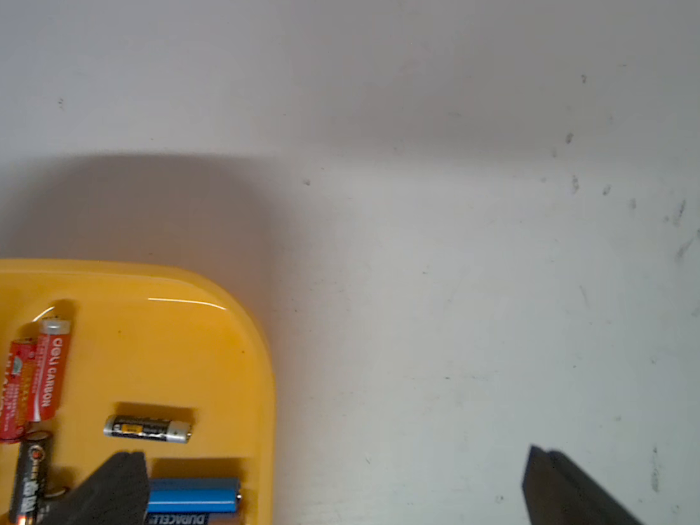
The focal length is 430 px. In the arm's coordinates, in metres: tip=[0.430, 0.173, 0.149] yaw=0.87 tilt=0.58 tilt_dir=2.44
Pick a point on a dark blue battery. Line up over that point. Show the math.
Dark blue battery: pixel (176, 496)
Going straight down, the gripper lands at: (332, 364)
Offset right in the picture: about -0.077 m
Offset up in the picture: about -0.057 m
Picture right, in the arm's axes = (cos(yaw), sin(yaw)) = (cos(0.87), sin(0.87)) = (0.645, 0.764)
Picture up, in the arm's axes = (-sin(yaw), cos(yaw)) = (-0.764, 0.645)
Move = offset right * picture right + offset up * picture up = -0.077 * (0.645, 0.764) + (-0.057) * (-0.764, 0.645) = (-0.006, -0.096) m
Goal = tip + move = (0.430, 0.173) + (-0.006, -0.096) = (0.424, 0.077) m
Length of the move = sqrt((-0.006)^2 + (-0.096)^2) = 0.096 m
Lined up to begin with (within 0.02 m)? 0.096 >= 0.02, so no
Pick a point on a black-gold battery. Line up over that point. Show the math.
Black-gold battery: pixel (134, 428)
Going straight down, the gripper lands at: (332, 364)
Offset right in the picture: about -0.102 m
Offset up in the picture: about -0.028 m
Picture right, in the arm's axes = (cos(yaw), sin(yaw)) = (cos(0.87), sin(0.87)) = (0.645, 0.764)
Picture up, in the arm's axes = (-sin(yaw), cos(yaw)) = (-0.764, 0.645)
Move = offset right * picture right + offset up * picture up = -0.102 * (0.645, 0.764) + (-0.028) * (-0.764, 0.645) = (-0.044, -0.096) m
Goal = tip + move = (0.430, 0.173) + (-0.044, -0.096) = (0.386, 0.077) m
Length of the move = sqrt((-0.044)^2 + (-0.096)^2) = 0.106 m
Lined up to begin with (within 0.02 m)? 0.106 >= 0.02, so no
